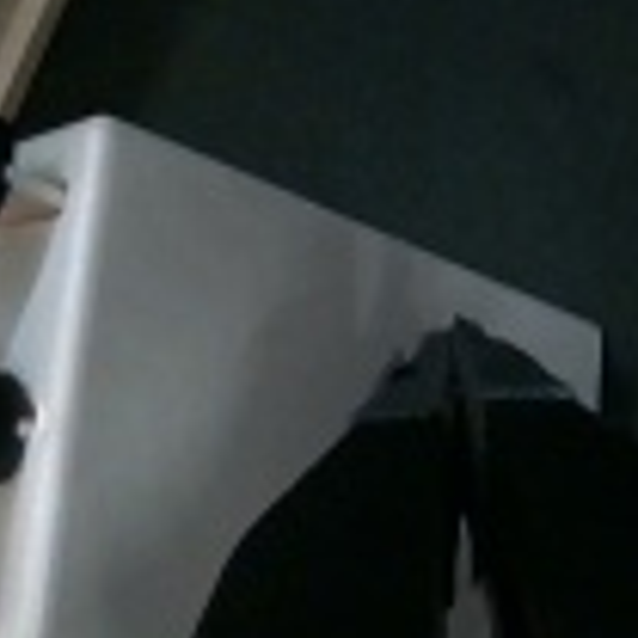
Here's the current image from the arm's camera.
Distance from camera to point (x=518, y=242) minus distance to point (x=272, y=616): what is it? Use inches. Leave out the unit.
Answer: 6.5
Which is further off, point (x=309, y=52) or point (x=266, y=555)?
Answer: point (x=309, y=52)
Point (x=426, y=9) is how far from point (x=309, y=52)? Use inches. Leave out the unit.
Answer: 1.3
camera to point (x=426, y=9) distance pls
Use inches. Leave out the unit.
Answer: 10.4
